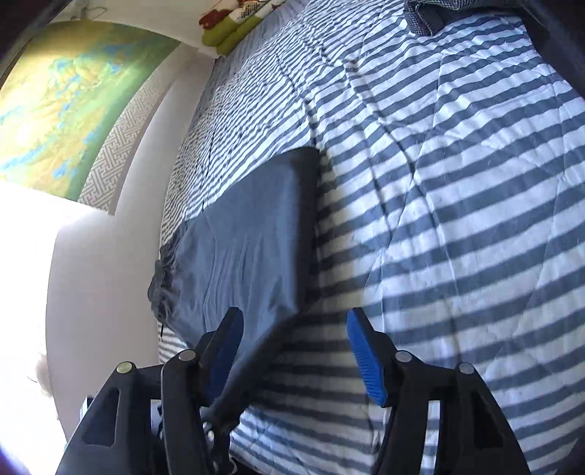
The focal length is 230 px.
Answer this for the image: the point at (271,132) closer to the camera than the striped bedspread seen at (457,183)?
Nope
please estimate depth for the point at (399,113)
17.3 cm
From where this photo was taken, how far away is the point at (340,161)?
21.7 cm
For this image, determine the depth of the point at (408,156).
16.4 cm
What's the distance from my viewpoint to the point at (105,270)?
56.2 cm
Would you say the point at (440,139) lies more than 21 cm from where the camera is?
Nope
